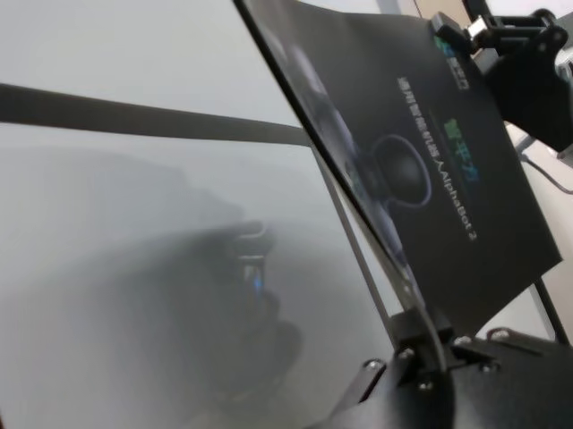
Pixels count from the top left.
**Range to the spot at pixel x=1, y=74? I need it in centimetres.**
19.1 cm.

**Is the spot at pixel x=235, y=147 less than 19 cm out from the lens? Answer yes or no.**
No.

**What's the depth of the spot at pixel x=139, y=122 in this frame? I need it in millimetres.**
244 mm.

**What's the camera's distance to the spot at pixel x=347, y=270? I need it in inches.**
14.6 in.

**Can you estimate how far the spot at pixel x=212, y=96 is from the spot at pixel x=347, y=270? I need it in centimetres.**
14.9 cm.

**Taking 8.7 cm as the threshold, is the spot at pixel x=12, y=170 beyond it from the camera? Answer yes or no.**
Yes.

